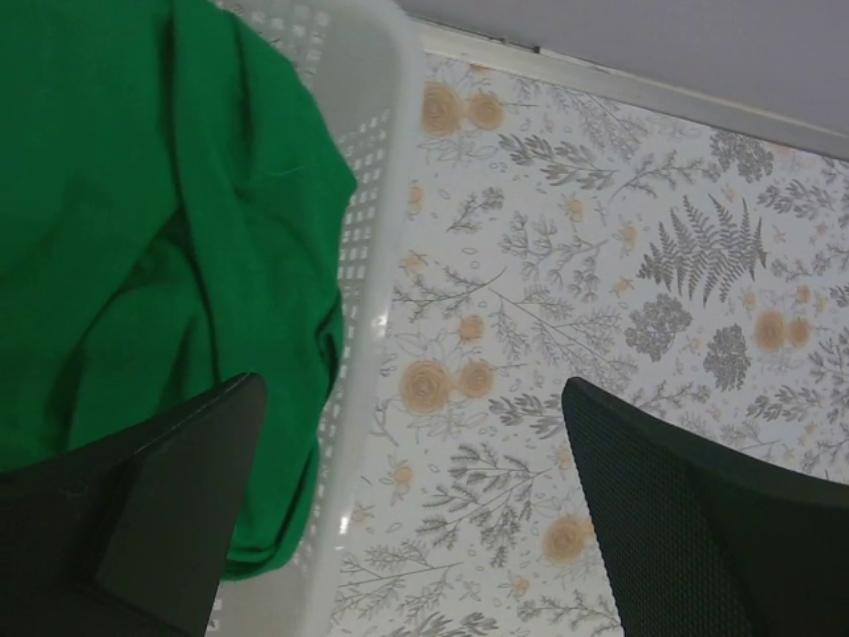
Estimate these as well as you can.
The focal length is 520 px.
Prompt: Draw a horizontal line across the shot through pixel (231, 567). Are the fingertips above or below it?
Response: above

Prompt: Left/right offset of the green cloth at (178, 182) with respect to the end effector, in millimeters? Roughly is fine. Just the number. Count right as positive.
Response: -99

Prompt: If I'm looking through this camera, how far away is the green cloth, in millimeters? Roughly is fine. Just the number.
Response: 219

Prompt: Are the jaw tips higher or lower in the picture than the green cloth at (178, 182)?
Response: lower

